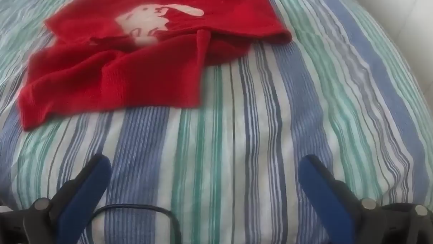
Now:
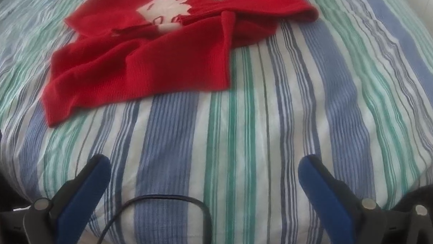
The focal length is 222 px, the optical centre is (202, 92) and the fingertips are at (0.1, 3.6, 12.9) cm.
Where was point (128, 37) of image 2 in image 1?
[105, 47]
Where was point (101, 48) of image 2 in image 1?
[79, 56]
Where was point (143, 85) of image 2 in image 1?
[117, 97]
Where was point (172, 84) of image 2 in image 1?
[145, 98]
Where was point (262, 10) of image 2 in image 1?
[237, 31]
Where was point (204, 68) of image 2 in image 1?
[176, 85]
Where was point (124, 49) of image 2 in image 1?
[100, 59]
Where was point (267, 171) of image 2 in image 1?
[232, 187]
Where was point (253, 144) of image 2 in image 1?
[219, 160]
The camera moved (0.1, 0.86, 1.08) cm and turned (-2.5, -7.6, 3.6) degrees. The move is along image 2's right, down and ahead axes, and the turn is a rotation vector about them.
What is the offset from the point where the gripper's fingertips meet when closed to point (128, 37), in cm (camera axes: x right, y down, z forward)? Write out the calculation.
Match in image 1: (105, 47)
Lens distortion: too large to triangulate
Depth by eye ≈ 30.4 cm
Right of the camera ≈ -10.8 cm
Down from the camera ≈ -8.0 cm
Offset = (right, down, depth) − fingertips = (-10.8, -8.0, 30.4) − (0.1, 3.6, 12.9) = (-10.9, -11.6, 17.5) cm
Is that point where the fingertips would close? no
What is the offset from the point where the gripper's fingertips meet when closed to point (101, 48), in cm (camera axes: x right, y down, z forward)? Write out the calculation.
Match in image 1: (79, 56)
Lens distortion: too large to triangulate
Depth by eye ≈ 31.0 cm
Right of the camera ≈ -15.4 cm
Down from the camera ≈ -6.7 cm
Offset = (right, down, depth) − fingertips = (-15.4, -6.7, 31.0) − (0.1, 3.6, 12.9) = (-15.5, -10.3, 18.1) cm
Is that point where the fingertips would close? no
